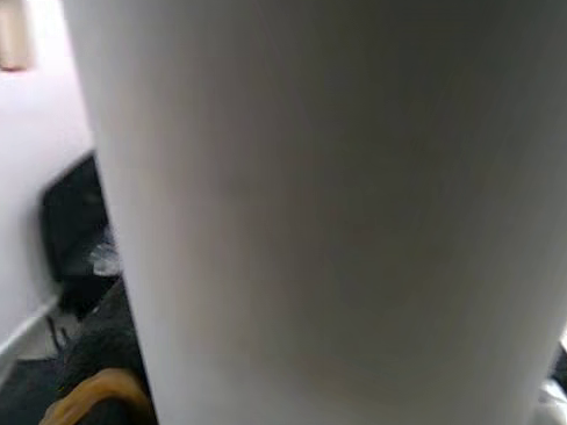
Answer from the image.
<question>Kindly provide the distance between point (x=565, y=308) and point (x=480, y=295). In meters, please. Leave out the unit.</question>
<answer>0.016</answer>
<question>Tell me the distance from the viewpoint to point (x=181, y=227). In meters, please. Leave out the unit.</question>
<answer>0.054</answer>
<question>Please compute the straight-line distance between point (x=304, y=401) and point (x=144, y=251). In meters, please. Leave out the unit.</question>
<answer>0.028</answer>
